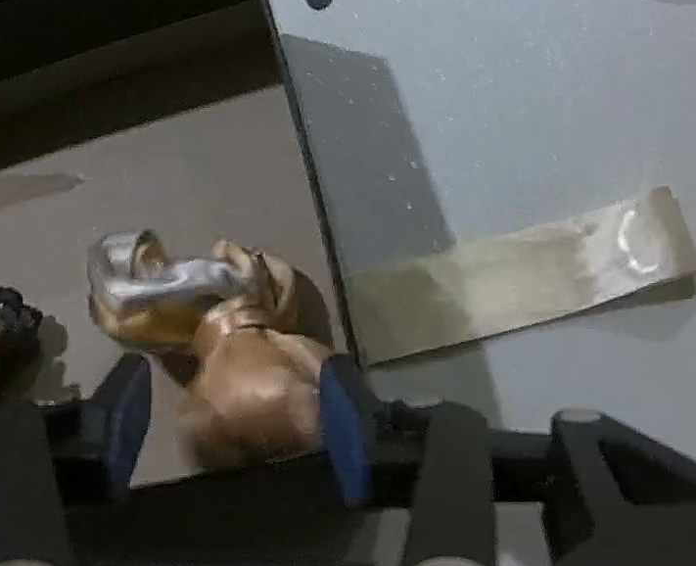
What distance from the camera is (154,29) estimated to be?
0.260 meters

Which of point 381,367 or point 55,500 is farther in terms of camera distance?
point 381,367

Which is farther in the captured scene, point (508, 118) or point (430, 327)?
point (508, 118)

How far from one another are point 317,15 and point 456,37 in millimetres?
59

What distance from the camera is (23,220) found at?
0.270 meters

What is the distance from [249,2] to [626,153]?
0.152 meters

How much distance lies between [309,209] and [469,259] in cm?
5.9

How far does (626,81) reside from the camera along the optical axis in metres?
0.261

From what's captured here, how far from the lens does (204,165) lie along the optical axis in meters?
0.269

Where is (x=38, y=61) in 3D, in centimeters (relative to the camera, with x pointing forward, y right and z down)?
(25.7, -12.0, -8.6)

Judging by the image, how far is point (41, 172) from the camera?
0.276m

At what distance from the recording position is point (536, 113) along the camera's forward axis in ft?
0.858

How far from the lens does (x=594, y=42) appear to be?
0.268m

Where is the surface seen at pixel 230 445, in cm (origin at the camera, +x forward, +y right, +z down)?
(16.6, -2.6, 3.8)

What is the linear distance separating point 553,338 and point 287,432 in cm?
11.2

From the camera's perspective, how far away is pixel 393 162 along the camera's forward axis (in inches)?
10.33

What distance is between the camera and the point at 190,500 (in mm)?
225

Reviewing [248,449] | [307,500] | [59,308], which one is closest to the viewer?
[248,449]

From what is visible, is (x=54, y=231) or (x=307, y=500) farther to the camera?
(x=54, y=231)

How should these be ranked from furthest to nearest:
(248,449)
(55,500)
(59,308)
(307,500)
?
1. (59,308)
2. (307,500)
3. (248,449)
4. (55,500)

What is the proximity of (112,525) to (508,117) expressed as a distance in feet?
0.658

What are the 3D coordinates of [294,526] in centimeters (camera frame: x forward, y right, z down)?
(22.6, -1.5, 7.9)

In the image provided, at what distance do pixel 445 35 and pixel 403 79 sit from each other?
0.027m
